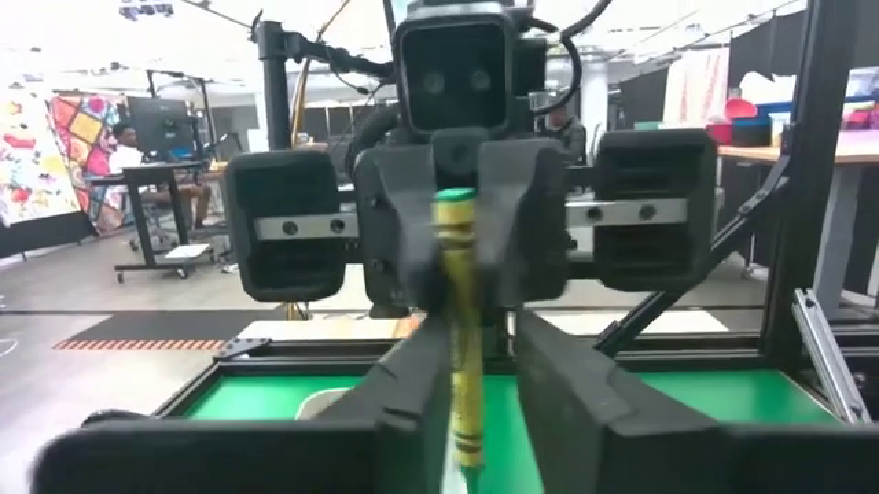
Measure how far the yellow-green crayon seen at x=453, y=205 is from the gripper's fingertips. 3.1 cm.
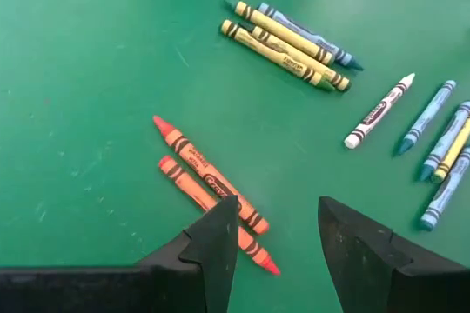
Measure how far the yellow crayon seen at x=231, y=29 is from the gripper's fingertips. 13.7 cm.
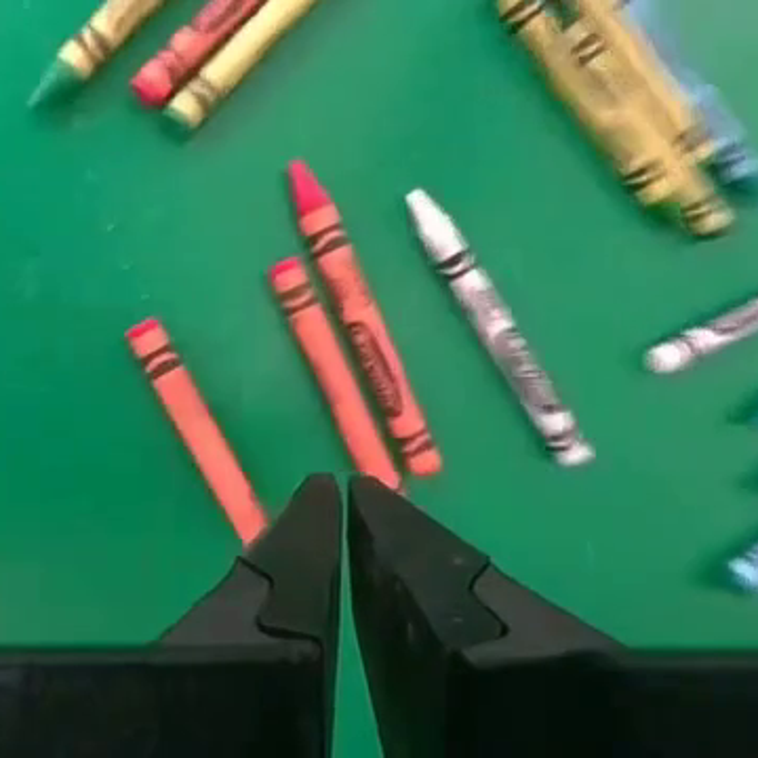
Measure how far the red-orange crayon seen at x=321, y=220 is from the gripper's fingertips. 9.5 cm.
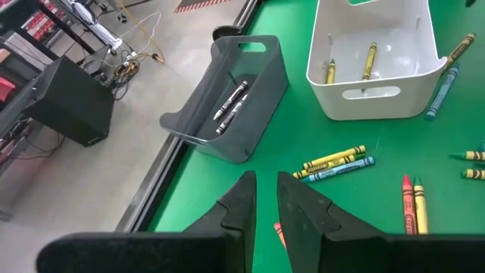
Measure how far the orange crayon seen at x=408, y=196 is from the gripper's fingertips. 21.6 cm.
